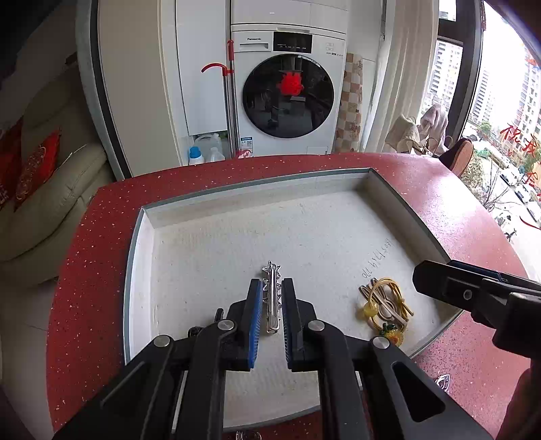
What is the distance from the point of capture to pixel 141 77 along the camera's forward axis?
0.491m

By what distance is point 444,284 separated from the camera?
83 mm

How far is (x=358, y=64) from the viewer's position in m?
0.861

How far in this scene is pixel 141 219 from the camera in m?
0.189

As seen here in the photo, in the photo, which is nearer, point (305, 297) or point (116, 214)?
point (305, 297)

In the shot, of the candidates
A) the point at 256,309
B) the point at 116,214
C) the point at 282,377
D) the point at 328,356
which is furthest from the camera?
the point at 116,214

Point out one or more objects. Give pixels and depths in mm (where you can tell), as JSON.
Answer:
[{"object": "tie", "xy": [389, 284]}, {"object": "silver star-studded hair clip", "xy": [272, 271], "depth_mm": 180}, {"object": "white tray", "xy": [257, 184], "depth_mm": 225}]

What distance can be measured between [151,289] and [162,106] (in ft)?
2.491

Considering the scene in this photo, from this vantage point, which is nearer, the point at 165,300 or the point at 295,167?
the point at 165,300

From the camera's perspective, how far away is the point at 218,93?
883 millimetres

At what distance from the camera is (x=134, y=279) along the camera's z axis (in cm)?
14.8

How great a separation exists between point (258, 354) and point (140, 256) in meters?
0.139

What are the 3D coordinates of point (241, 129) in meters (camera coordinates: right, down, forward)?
(-0.171, -0.555, 1.037)

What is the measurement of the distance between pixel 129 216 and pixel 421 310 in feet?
1.208

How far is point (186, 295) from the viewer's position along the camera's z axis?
0.170 metres

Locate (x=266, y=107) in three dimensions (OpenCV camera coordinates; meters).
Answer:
(-0.033, -0.653, 0.963)

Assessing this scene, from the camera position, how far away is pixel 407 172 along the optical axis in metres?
0.327

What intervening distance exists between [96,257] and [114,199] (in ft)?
0.383
